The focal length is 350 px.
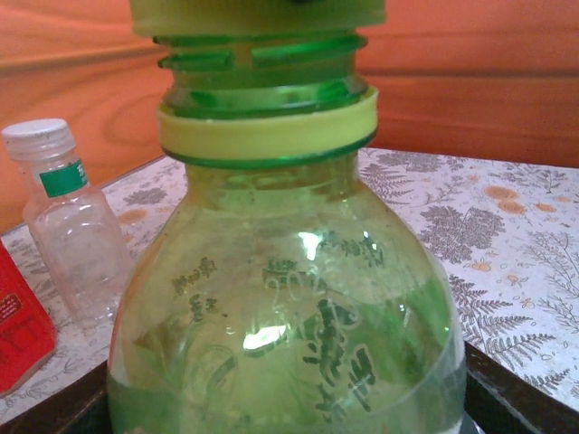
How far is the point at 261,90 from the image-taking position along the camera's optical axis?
6.3 centimetres

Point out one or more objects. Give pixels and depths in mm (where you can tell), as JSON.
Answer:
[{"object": "white cap", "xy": [36, 136], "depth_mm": 229}, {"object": "short clear bottle", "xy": [77, 244]}, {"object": "threads", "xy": [262, 56]}, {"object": "translucent green bottle", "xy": [289, 298], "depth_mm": 65}]

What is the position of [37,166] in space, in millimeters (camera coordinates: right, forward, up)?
(-171, 237, 33)

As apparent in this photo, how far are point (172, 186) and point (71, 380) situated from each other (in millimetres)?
334

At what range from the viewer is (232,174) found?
2.81 inches

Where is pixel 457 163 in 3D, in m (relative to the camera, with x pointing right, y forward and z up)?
(0.264, 0.555, 0.084)

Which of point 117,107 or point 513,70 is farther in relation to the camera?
point 117,107

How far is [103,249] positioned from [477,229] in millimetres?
372

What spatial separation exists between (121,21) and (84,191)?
0.460m

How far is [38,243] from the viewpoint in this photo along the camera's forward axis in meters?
0.259

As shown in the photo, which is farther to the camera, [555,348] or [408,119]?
[408,119]

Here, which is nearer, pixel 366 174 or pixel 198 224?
pixel 198 224

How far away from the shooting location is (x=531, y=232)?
0.376m

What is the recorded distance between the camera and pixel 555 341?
0.835ft

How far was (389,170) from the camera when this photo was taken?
0.545m

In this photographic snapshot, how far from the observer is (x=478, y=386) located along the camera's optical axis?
0.061 metres

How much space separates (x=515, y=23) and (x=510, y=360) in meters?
0.494

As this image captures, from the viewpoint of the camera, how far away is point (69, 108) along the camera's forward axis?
1.753 feet
